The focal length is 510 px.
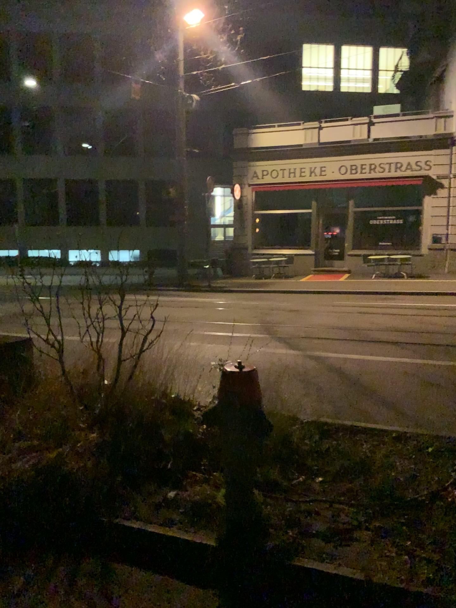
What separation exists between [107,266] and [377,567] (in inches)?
92.3

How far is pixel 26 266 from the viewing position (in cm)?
328

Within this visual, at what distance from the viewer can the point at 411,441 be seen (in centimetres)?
314

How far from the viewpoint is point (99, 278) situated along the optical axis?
348cm

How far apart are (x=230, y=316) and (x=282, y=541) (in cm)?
163

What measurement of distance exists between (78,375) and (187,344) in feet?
2.86

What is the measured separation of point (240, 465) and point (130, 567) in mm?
675

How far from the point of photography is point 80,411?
3.44m

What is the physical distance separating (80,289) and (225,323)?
3.44 ft

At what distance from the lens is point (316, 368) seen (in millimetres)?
3516

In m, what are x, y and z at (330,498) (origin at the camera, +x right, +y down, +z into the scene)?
(0.54, 1.05, 2.63)

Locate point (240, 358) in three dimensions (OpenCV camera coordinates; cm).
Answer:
(9, 43, 354)

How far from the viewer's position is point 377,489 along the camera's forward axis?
2.69 meters

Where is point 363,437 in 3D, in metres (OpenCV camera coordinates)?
(0.87, 0.90, 3.25)

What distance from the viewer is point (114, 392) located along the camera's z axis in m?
3.54

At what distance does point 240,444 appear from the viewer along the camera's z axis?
240cm

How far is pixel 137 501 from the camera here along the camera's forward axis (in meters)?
2.70
